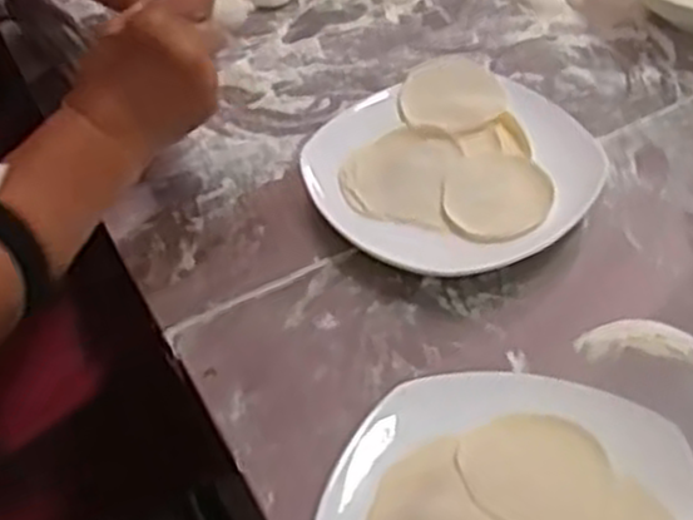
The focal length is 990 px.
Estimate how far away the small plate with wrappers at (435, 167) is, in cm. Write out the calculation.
Edge pixels: (345, 240), (567, 112)
Real size ≈ 17.2 cm
Apparent size = √((567 - 345)² + (240 - 112)²) = 256 px
Distance from the camera = focal length × real size / apparent size = 990 × 17.2 / 256 = 66.5 cm
